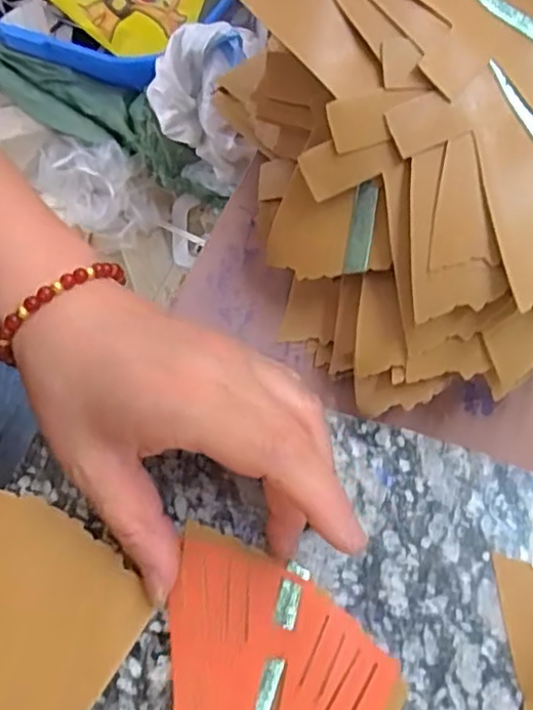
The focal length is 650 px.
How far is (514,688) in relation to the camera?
0.829 feet

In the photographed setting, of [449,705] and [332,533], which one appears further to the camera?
[449,705]

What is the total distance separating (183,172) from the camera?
1047 millimetres

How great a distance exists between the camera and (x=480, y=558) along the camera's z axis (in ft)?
0.876

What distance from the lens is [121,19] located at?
3.580 ft

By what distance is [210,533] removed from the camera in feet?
0.901

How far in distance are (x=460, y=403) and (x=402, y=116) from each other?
0.135m

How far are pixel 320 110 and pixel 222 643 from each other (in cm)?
21.2

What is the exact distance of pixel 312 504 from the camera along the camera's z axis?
0.721ft

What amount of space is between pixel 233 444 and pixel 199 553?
0.069m

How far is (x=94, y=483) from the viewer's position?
0.820 ft

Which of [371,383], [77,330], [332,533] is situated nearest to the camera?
[332,533]

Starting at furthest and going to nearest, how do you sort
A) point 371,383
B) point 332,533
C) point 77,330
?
point 371,383 > point 77,330 > point 332,533

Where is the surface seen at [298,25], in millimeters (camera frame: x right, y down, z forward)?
(13, -132, 248)

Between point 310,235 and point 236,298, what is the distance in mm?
59

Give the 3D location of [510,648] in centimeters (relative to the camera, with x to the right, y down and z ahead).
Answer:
(9.4, 11.1, 25.7)

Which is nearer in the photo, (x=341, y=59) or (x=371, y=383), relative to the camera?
(x=341, y=59)

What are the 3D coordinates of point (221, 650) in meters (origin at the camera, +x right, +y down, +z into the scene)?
(-0.016, 0.108, 0.260)

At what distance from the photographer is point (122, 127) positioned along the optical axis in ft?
3.668

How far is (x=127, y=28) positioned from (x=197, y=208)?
0.330m

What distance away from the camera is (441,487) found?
0.277 m

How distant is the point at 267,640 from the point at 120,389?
110 mm

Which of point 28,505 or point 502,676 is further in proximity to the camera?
point 28,505
